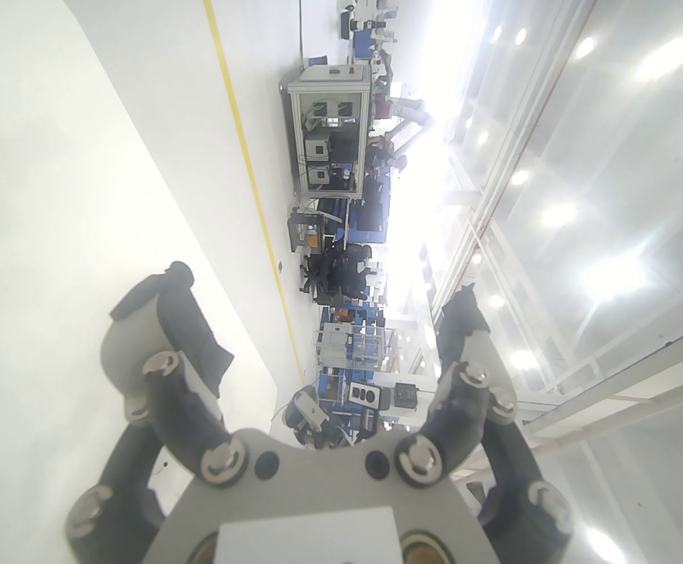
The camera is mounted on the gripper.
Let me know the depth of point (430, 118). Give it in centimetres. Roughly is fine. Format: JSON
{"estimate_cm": 306}

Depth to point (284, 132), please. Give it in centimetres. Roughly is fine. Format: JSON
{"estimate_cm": 277}

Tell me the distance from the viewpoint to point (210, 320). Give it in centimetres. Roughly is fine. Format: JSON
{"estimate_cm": 45}

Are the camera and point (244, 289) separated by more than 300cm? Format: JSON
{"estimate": false}

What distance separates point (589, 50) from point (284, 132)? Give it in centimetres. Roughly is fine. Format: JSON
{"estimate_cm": 444}

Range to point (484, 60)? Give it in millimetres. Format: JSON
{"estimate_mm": 5264}

